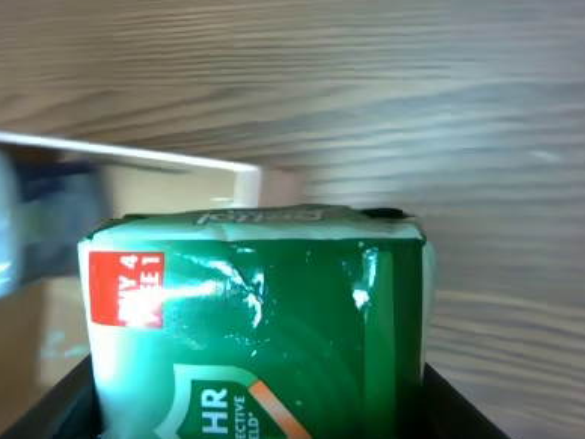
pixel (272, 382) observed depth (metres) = 0.07
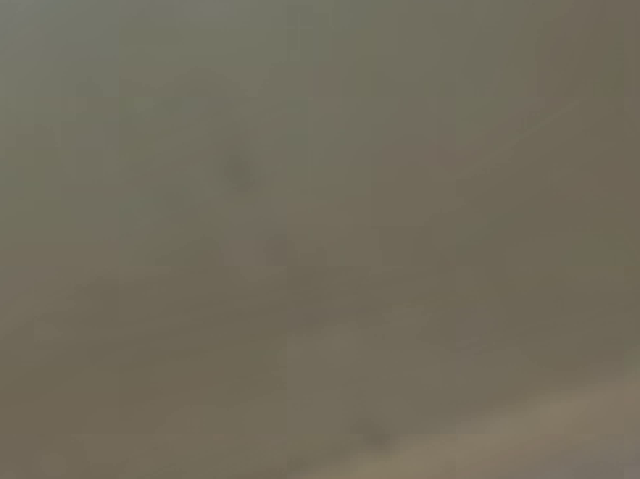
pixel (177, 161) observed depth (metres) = 0.66
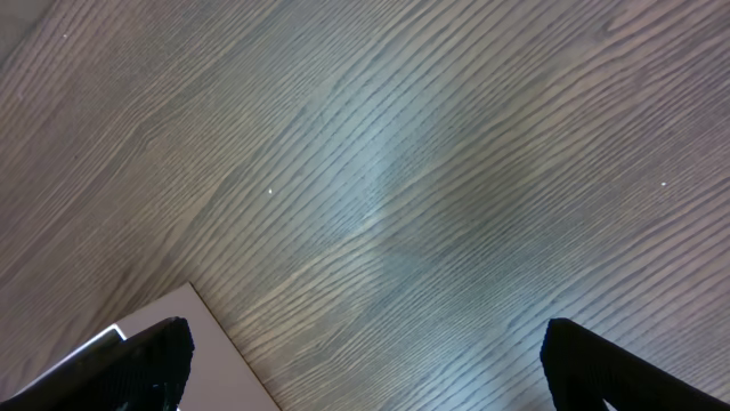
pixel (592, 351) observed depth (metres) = 0.07
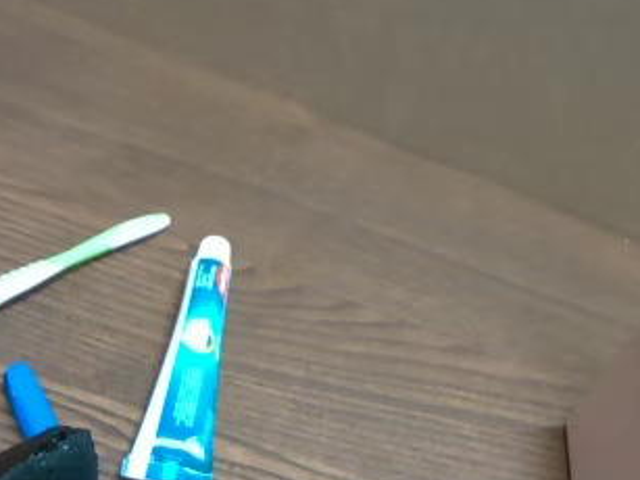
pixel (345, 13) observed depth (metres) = 0.56
